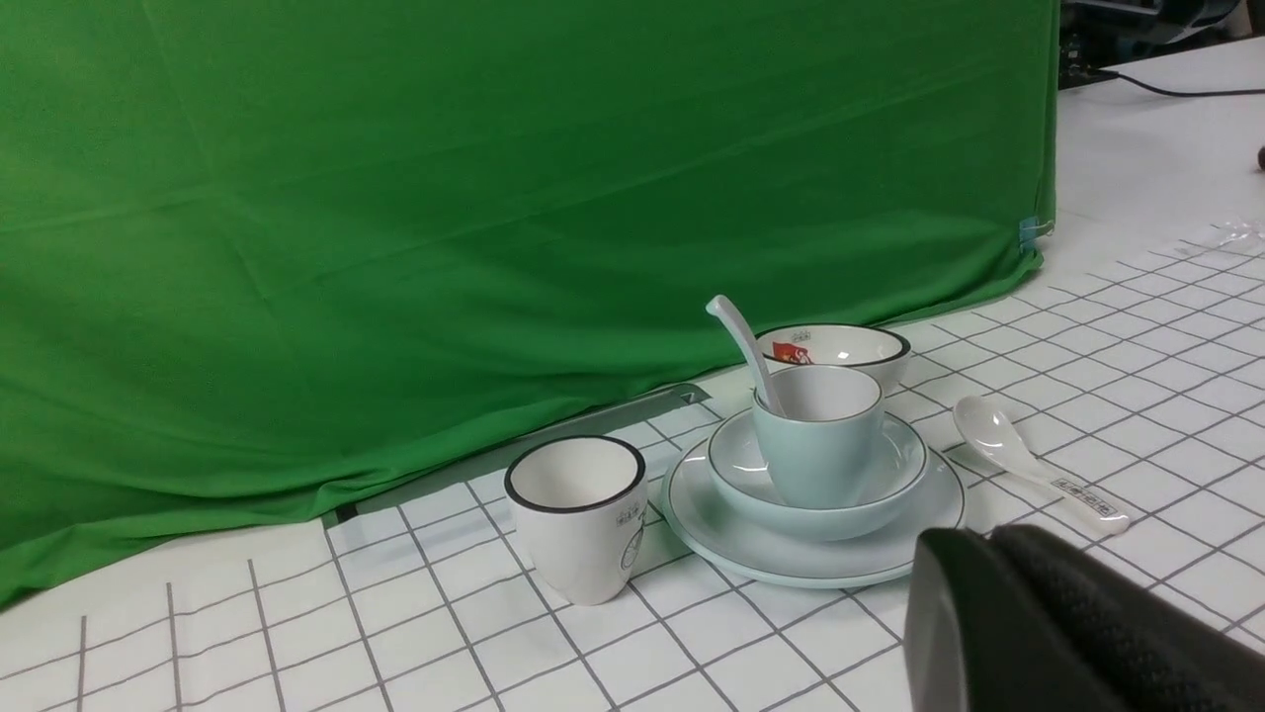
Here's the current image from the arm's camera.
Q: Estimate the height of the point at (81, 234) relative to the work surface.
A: Its height is 201 millimetres.
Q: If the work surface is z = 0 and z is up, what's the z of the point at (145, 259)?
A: Its height is 180 millimetres.
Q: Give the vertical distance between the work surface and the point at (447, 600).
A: Its height is 0 millimetres.
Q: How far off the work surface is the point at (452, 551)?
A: Its height is 0 millimetres.
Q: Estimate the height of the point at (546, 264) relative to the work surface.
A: It's 124 millimetres up.
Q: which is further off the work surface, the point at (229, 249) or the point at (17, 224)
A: It's the point at (17, 224).
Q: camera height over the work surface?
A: The camera is at 337 millimetres.
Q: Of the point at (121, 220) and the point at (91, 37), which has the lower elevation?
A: The point at (121, 220) is lower.
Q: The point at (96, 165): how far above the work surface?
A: It's 238 millimetres up.
